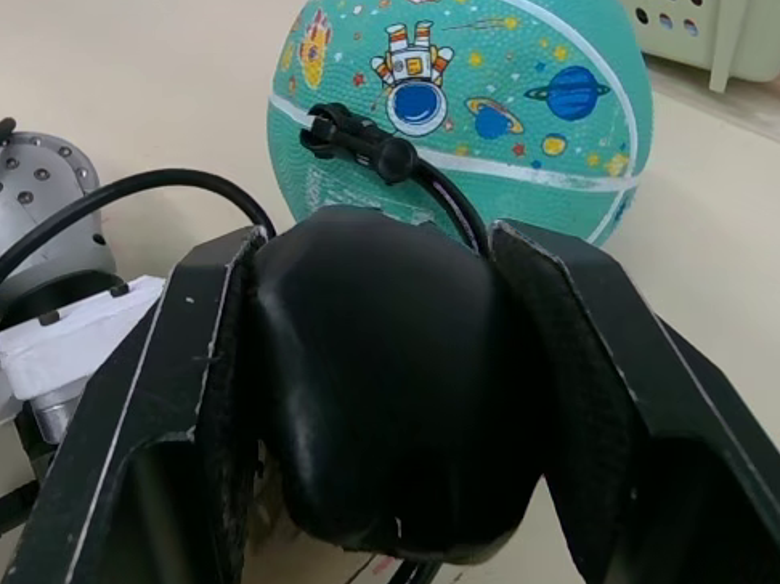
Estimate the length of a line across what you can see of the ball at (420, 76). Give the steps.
Physical span ~ 15.7 cm
Endpoints: (278, 65), (651, 95)
Apparent span = sqrt((651 - 278)**2 + (95 - 65)**2) = 374 px
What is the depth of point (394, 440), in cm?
6.6
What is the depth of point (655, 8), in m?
0.492
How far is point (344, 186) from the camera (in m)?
0.256
